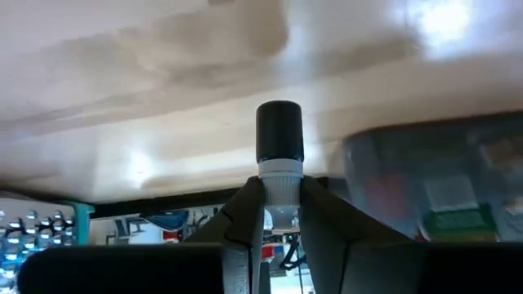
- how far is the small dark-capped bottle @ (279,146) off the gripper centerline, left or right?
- left: 0.4 centimetres
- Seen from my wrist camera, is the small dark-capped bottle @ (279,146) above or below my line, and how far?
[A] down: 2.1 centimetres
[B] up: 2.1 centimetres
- B
